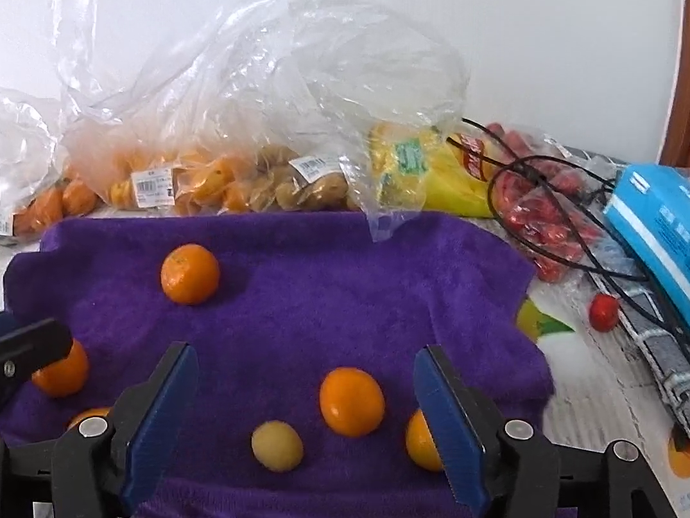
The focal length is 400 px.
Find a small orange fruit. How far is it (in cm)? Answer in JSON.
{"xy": [350, 394], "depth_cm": 17.9}
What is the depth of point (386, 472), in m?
0.168
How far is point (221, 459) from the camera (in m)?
0.181
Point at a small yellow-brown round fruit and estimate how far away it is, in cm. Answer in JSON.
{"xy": [275, 441], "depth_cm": 16.8}
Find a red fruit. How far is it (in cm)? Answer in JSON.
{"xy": [603, 313], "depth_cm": 21.2}
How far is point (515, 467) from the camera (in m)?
0.063
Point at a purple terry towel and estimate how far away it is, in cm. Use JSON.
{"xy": [310, 299], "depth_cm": 26.7}
